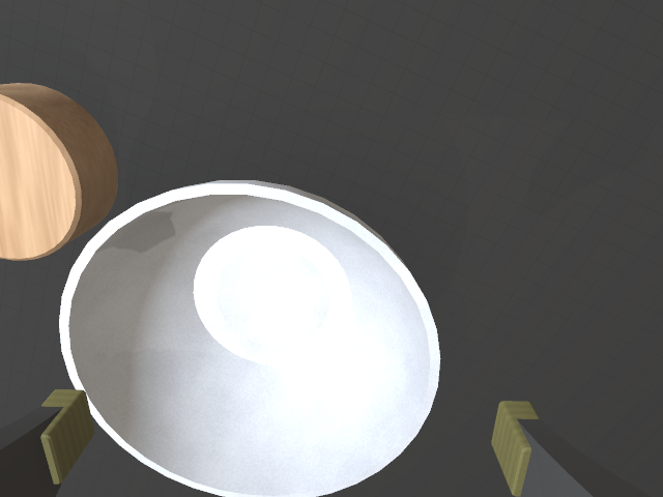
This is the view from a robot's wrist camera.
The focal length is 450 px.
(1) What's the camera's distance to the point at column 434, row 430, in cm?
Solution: approx. 20.9 centimeters
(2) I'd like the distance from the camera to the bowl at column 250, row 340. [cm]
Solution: approx. 19.1 centimeters
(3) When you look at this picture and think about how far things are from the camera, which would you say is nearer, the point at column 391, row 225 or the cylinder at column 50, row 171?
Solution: the cylinder at column 50, row 171
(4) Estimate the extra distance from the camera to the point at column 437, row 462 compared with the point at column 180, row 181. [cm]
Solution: approx. 4.7 centimeters
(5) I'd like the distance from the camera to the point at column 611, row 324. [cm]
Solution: approx. 18.2 centimeters
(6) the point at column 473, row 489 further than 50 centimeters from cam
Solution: nope
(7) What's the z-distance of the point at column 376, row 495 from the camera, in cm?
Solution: approx. 22.8 centimeters
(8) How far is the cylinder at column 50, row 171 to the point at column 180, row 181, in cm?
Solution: approx. 4.2 centimeters
